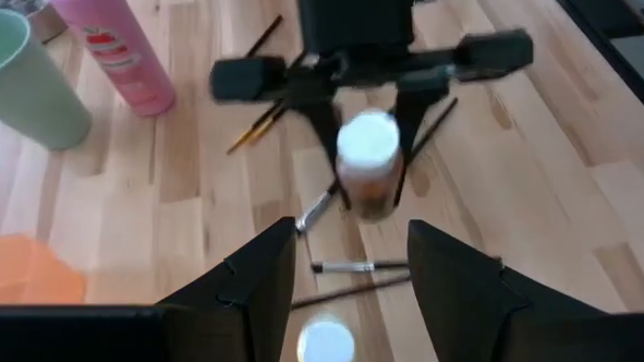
Could you estimate how far point (x=373, y=252) is from the camera? Use centimetres. Just the number.
29.4
Can you tell how far point (x=245, y=139) is from the camera? Use centimetres. Just the number.
35.2
If you measured from the camera, would point (x=619, y=10) or the yellow bottle seen at (x=325, y=346) be closer?
yellow bottle seen at (x=325, y=346)
